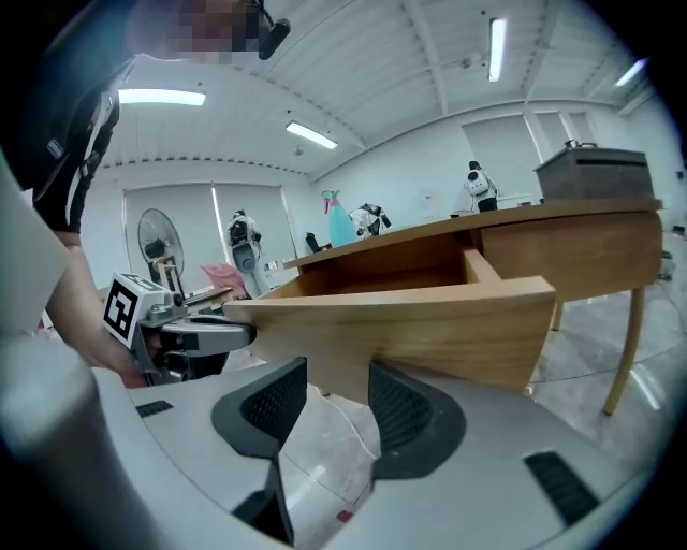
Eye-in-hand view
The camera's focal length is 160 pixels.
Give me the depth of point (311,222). Point (311,222) sits about 433.9 centimetres away.
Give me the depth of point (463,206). Point (463,206) sits about 255.4 centimetres away.
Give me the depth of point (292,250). Point (292,250) sits about 398.3 centimetres away.
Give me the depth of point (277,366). Point (277,366) sits about 7.6 centimetres away.
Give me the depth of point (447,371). Point (447,371) sits about 8.2 centimetres away.
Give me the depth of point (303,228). Point (303,228) sits about 411.6 centimetres away.
